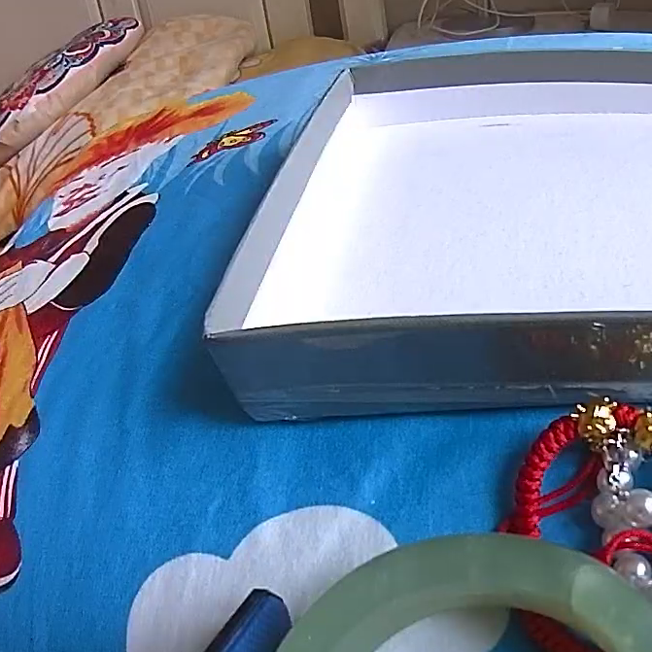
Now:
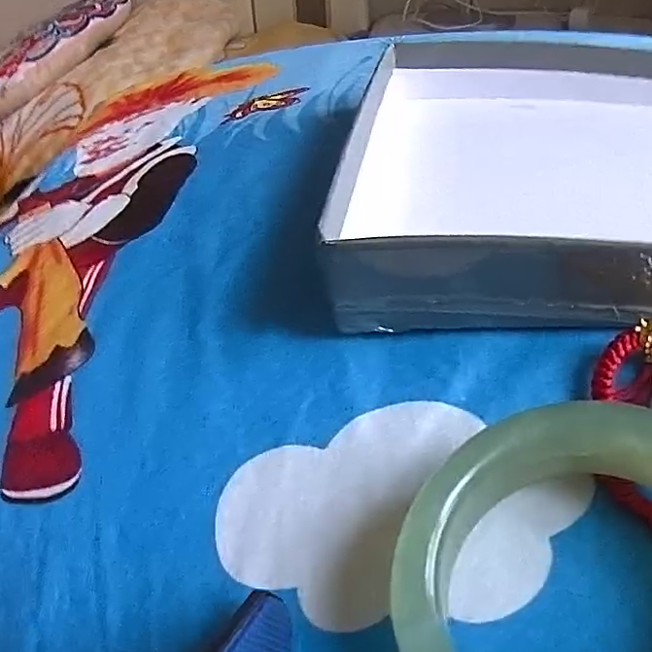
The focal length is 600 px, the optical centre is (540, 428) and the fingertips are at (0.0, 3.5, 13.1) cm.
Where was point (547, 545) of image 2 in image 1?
out of view
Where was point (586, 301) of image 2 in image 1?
[516, 381]
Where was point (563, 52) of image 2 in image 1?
[546, 61]
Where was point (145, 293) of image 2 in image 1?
[87, 370]
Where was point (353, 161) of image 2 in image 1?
[269, 222]
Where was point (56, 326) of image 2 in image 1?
[12, 403]
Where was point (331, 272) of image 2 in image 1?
[225, 365]
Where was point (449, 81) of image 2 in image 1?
[414, 103]
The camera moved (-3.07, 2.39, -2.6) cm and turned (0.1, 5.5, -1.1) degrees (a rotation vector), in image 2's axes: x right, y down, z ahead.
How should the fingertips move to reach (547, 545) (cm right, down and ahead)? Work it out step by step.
Same point in image 1: out of view, so can't triangulate
Estimated depth: about 13.0 cm
Right of the camera = (x - centre x) * depth / focal length = (547 - 540) * 13.0 / 600 = 0.2 cm
Down from the camera = (y - centre y) * depth / focal length = (545 - 428) * 13.0 / 600 = 2.5 cm
Offset = (right, down, depth) - fingertips = (0.2, 2.5, 13.0) - (0.0, 3.5, 13.1) = (0.2, -1.0, -0.1) cm
Between the fingers? yes
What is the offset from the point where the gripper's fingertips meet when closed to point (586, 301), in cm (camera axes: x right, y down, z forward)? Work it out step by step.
Same point in image 1: (516, 381)
Lens distortion: small
Corrected for the turn = (516, 381) rotated by (-0.1, -5.5, 1.1) degrees = (459, 381)
Shift in x = 459 - 586 = -127 px
Pixels from centre = 459 - 540 = -81 px
Depth = (focal length * move right - pixels from centre * move ahead) / shift = (600 * (-3.07) - (-81) * (-2.6)) / (-127) = (-1842 - 210.6) / (-127) = -2052.6 / (-127) = 16.2 cm
Right of the camera = (x - centre x) * depth / focal length = (586 - 540) * 16.2 / 600 = 1.2 cm
Down from the camera = (y - centre y) * depth / focal length = (301 - 428) * 16.2 / 600 = -3.4 cm
Offset = (right, down, depth) - fingertips = (1.2, -3.4, 16.2) - (0.0, 3.5, 13.1) = (1.2, -6.9, 3.1) cm
Between the fingers? no
